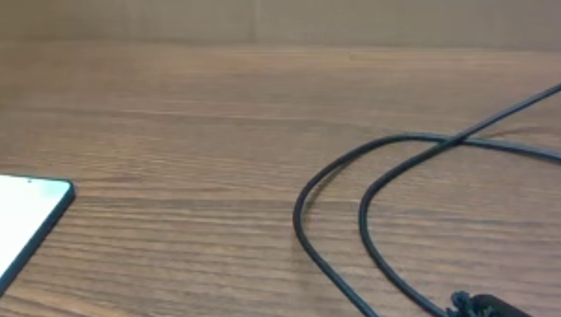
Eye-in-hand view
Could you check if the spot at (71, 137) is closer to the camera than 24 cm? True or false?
false
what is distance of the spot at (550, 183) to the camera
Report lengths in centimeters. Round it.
43 cm
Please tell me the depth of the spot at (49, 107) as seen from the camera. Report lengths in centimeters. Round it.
54 cm
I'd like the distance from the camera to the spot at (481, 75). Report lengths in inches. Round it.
22 in
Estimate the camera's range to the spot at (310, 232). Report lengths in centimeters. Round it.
39 cm
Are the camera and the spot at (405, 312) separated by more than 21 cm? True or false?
true
